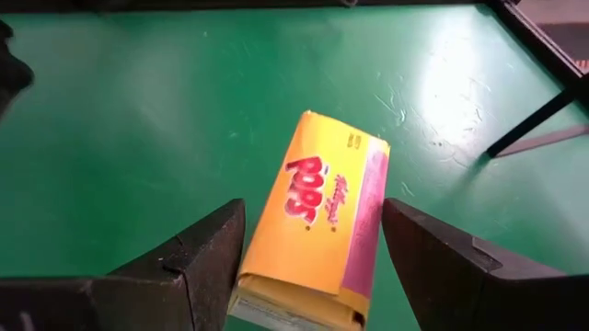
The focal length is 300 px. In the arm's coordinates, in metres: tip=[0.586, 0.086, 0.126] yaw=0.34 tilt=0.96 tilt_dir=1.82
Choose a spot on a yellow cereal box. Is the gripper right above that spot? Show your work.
Yellow cereal box: pixel (322, 207)
Where the gripper would land: (321, 214)
Error right in the image ≈ -0.002 m
Error up in the image ≈ -0.003 m
Image right, in the arm's axes = (cos(yaw), sin(yaw)) = (cos(0.34), sin(0.34)) = (0.943, 0.333)
Image up, in the arm's axes = (-sin(yaw), cos(yaw)) = (-0.333, 0.943)
Move = error right × image right + error up × image up = -0.002 × (0.943, 0.333) + (-0.003) × (-0.333, 0.943) = (-0.001, -0.003) m
New position = tip + move = (0.586, 0.086) + (-0.001, -0.003) = (0.585, 0.083) m
Distance to move = √((-0.001)² + (-0.003)²) = 0.003 m
Lined up (within 0.02 m)? 0.003 < 0.02, so yes
